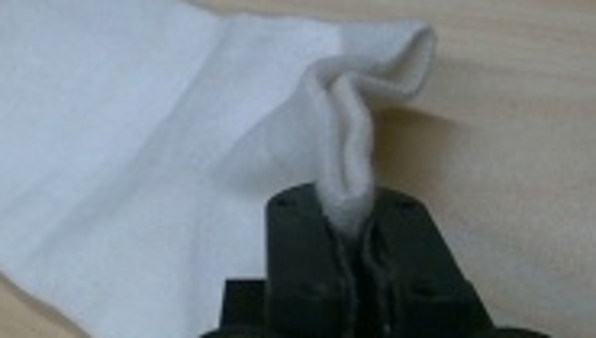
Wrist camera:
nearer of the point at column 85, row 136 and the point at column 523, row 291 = The point at column 523, row 291
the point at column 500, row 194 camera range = 0.134 m
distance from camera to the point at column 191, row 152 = 0.150 m
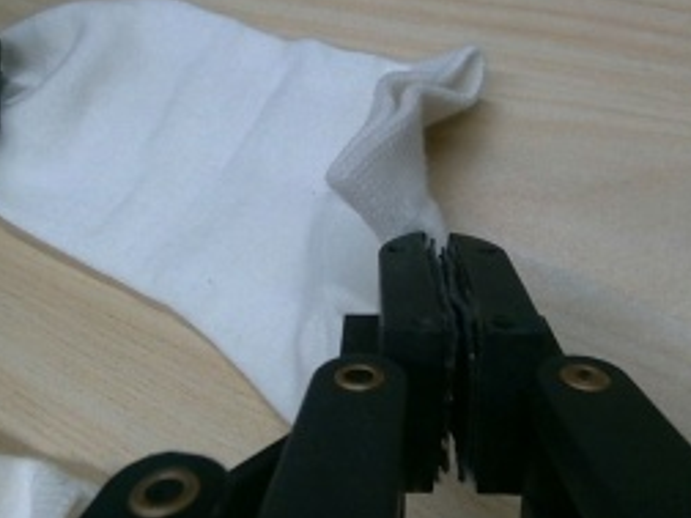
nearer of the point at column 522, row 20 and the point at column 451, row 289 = The point at column 451, row 289
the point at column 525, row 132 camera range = 0.139 m
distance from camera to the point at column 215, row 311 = 0.135 m
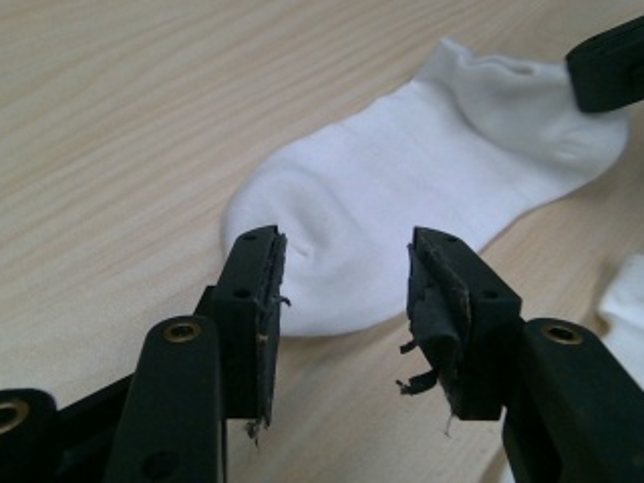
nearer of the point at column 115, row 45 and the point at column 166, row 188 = The point at column 166, row 188
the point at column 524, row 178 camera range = 0.193 m
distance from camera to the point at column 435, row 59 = 0.206 m
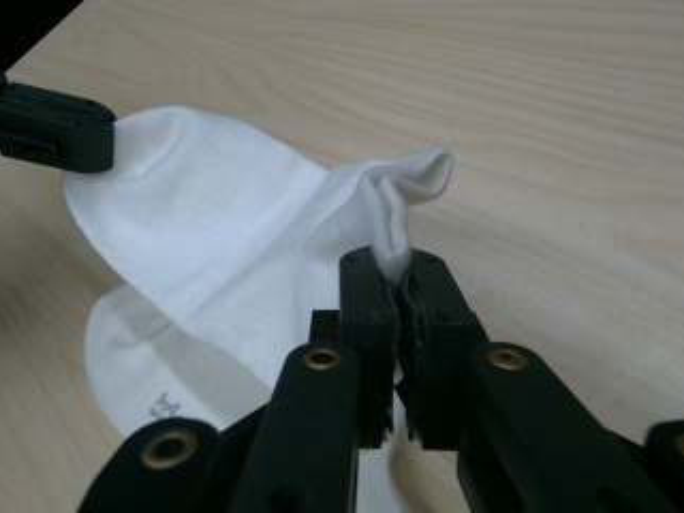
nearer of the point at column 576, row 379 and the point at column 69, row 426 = The point at column 576, row 379
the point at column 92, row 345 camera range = 0.229 m
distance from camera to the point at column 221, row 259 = 0.175 m
